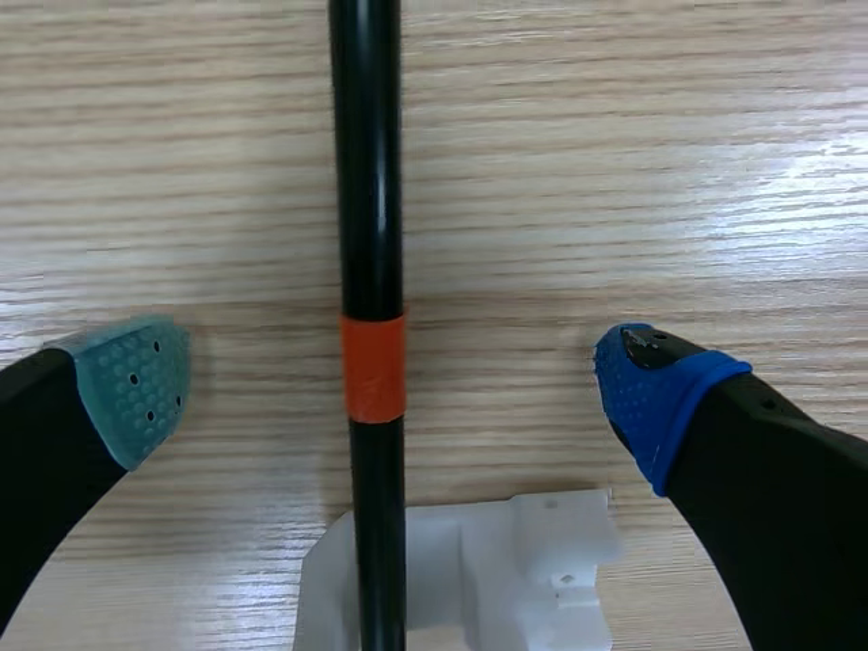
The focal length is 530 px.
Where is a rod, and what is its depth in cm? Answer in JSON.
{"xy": [366, 26], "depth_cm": 8.6}
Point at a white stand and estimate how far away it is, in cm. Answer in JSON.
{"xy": [505, 570], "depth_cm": 14.1}
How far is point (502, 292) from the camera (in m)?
0.132
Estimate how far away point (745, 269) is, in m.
0.132
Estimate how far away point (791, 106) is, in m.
0.115
